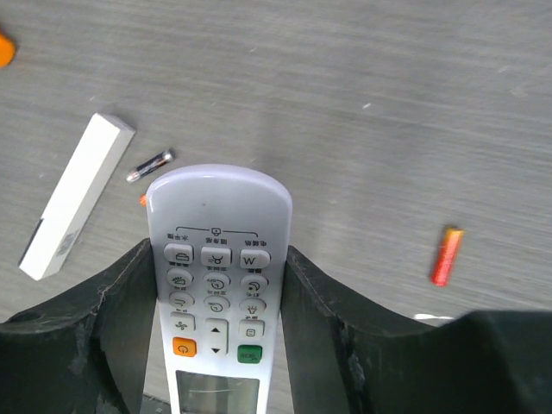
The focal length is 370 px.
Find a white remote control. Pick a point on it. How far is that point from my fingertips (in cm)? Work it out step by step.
Where the fingertips would meet: at (218, 250), depth: about 14.9 cm
White remote control: at (220, 206), depth: about 11.6 cm
Forward = object depth - fingertip depth = 11.6 - 14.9 = -3.3 cm
Right of the fingertips: about 0.1 cm
Down from the fingertips: about -1.7 cm
Straight-line distance = sqrt(forward^2 + right^2 + down^2) = sqrt((-3.3)^2 + 0.1^2 + (-1.7)^2) = 3.7 cm
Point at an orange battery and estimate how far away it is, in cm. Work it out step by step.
Location: (454, 235)
Opposite edges: (438, 286), (455, 229)
Size in the image = sqrt((455 - 438)^2 + (286 - 229)^2) = 59 px
True size: about 4.3 cm
Distance = focal length * true size / size in the image = 370 * 4.3 / 59 = 27.0 cm
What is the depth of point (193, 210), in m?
0.118
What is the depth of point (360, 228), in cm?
28.1
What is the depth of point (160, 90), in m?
0.300
